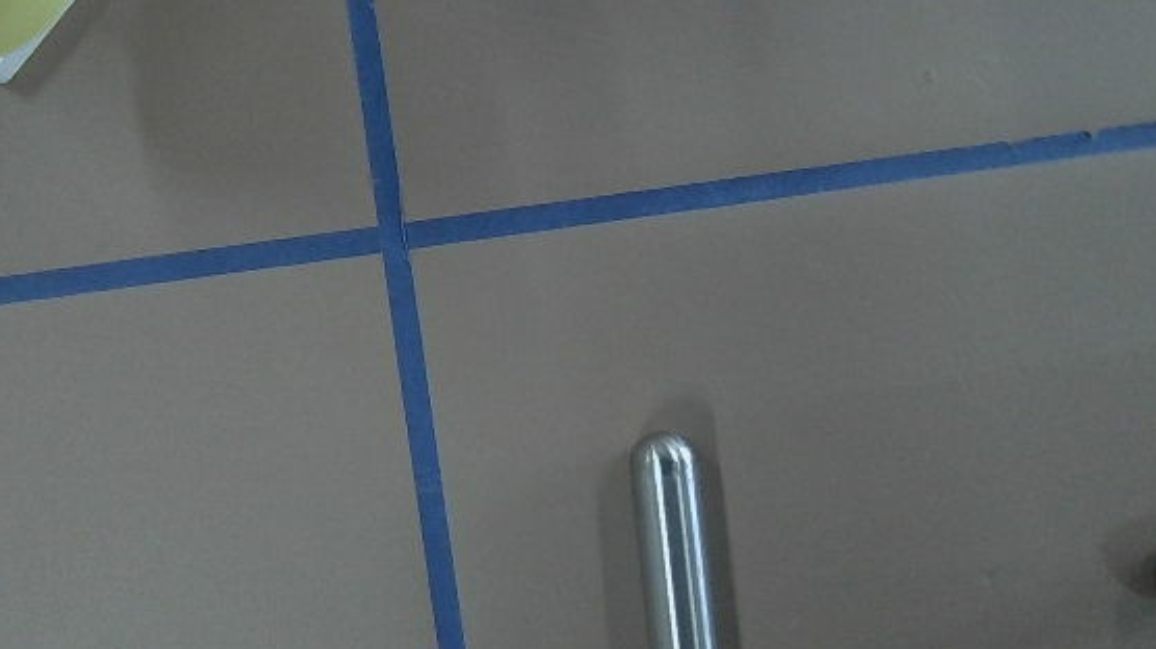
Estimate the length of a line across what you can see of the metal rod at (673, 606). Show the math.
Actual span ~ 2.3 cm
Endpoints: (650, 609), (712, 603)
Apparent span = sqrt((712 - 650)**2 + (609 - 603)**2) = 62 px
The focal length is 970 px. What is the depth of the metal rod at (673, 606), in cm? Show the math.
Depth = focal length * actual span / apparent span = 970 * 2.3 / 62 = 36.0 cm
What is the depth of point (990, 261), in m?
0.364
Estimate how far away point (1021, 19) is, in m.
0.362
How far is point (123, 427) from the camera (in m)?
0.345
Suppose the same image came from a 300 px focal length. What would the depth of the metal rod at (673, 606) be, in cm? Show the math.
Depth = focal length * actual span / apparent span = 300 * 2.3 / 62 = 11.1 cm
